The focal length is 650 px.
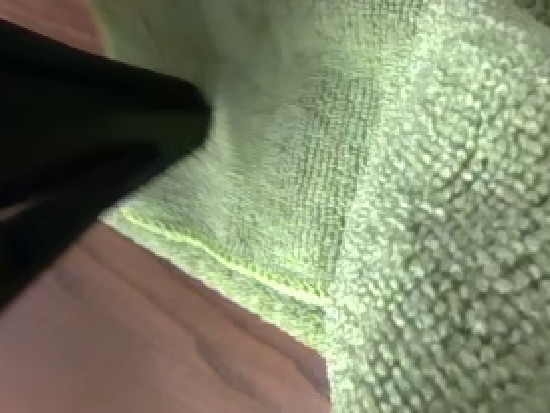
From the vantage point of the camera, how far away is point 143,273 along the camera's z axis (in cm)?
23.2

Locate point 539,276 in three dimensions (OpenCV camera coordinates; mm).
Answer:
(26, 7, 59)

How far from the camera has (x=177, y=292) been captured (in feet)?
0.72

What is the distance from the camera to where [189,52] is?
0.18m

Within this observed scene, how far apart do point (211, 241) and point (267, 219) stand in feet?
0.07

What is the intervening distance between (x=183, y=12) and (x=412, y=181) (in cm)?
11.8

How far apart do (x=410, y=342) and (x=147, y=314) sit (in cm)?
18.2

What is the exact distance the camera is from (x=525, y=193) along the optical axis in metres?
0.06

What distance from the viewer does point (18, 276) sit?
16.0 centimetres

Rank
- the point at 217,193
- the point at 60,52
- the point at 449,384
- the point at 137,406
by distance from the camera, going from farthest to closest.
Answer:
the point at 137,406
the point at 217,193
the point at 60,52
the point at 449,384

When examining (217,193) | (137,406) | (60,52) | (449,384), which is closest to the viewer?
(449,384)

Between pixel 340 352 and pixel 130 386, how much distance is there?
19.2cm

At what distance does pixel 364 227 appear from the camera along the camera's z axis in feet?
0.25

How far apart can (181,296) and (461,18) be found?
158 millimetres

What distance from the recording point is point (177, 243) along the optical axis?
0.20 m

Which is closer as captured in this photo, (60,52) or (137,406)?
(60,52)

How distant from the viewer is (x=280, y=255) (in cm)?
16.9

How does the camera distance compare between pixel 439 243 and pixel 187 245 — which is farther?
pixel 187 245

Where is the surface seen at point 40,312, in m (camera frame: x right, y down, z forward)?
(-0.093, 0.044, 0.284)

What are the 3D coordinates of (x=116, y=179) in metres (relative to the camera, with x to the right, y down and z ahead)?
(-0.038, -0.006, 0.171)

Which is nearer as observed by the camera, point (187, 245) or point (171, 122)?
point (171, 122)

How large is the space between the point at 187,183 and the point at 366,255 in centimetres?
12.2

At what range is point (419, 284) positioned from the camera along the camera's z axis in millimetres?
66
